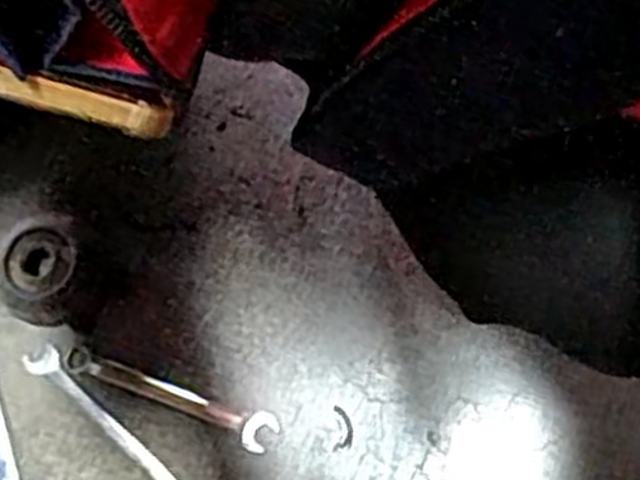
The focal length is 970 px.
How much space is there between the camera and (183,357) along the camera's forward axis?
0.791 metres

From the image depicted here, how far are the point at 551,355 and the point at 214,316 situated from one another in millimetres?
267

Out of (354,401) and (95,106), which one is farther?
(354,401)

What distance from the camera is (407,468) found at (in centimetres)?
74.9

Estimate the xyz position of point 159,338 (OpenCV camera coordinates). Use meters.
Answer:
(-0.124, 0.076, 0.796)

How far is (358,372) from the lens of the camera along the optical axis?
76.7cm

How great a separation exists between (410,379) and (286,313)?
11.1 cm

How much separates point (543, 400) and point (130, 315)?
331 millimetres

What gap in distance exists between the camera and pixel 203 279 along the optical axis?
31.65 inches

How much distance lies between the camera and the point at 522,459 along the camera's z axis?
0.740 metres

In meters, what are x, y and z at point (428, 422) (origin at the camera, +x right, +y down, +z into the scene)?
(0.085, 0.139, 0.755)

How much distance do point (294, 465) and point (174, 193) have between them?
238 millimetres

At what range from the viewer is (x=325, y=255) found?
0.791m

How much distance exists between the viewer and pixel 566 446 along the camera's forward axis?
2.421ft

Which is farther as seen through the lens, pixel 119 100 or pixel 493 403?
pixel 493 403

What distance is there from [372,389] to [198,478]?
0.475 feet

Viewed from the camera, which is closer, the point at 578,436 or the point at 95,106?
the point at 95,106

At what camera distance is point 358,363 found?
30.28 inches

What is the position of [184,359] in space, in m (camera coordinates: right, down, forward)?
(-0.104, 0.092, 0.790)

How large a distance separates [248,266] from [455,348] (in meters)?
0.178

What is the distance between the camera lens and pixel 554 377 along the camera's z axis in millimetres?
746
